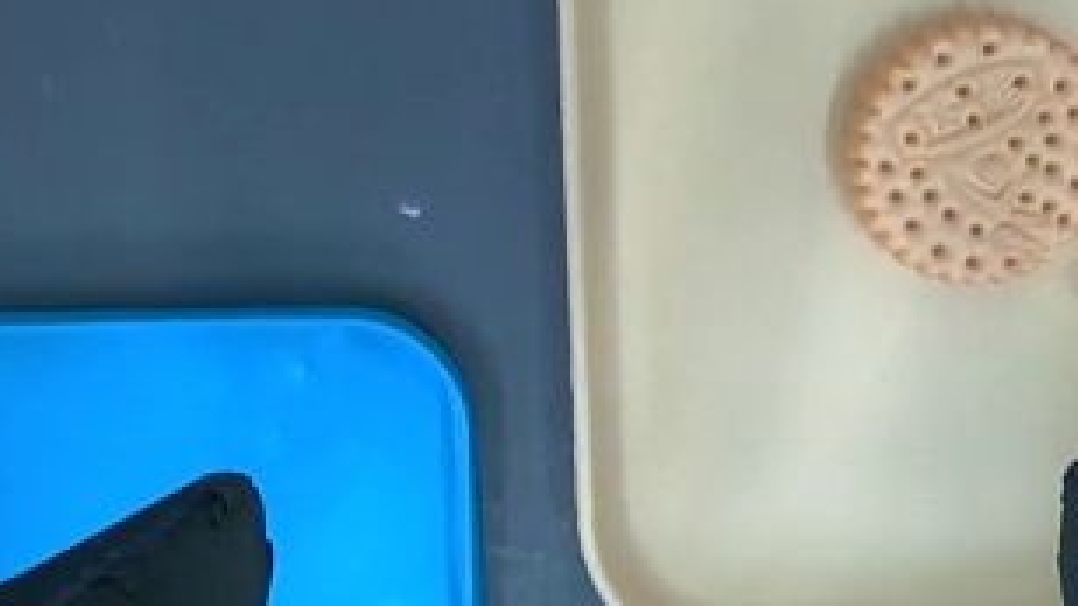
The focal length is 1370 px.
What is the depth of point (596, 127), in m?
0.251
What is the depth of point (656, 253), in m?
0.258
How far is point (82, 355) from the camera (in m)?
0.255
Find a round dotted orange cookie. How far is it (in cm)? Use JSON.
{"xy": [974, 159], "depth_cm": 24.7}
